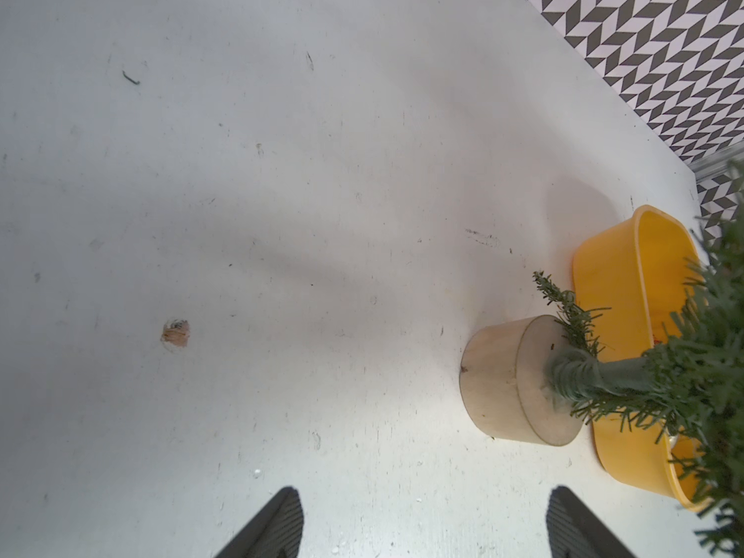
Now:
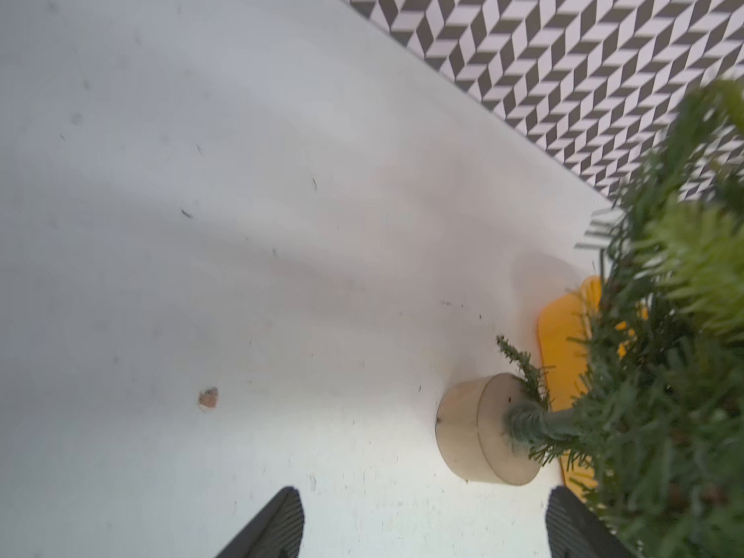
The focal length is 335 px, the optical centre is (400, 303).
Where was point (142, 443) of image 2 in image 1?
[83, 393]
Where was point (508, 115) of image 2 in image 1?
[546, 8]
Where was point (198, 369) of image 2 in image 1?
[159, 297]
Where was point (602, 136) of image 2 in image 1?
[654, 42]
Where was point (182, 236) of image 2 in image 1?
[126, 113]
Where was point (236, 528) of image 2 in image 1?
[220, 497]
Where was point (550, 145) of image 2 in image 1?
[591, 53]
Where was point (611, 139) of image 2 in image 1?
[664, 46]
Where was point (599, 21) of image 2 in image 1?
out of view
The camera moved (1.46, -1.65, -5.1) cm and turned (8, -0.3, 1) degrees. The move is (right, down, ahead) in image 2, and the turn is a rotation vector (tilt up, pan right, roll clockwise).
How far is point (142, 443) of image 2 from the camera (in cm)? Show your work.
Match in image 1: (83, 393)
Lens distortion: small, but non-square pixels can throw off triangulation
Estimated depth: about 17.2 cm
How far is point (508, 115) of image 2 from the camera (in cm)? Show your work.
Match in image 1: (546, 8)
Lens distortion: small, but non-square pixels can throw off triangulation
Estimated depth: about 47.2 cm
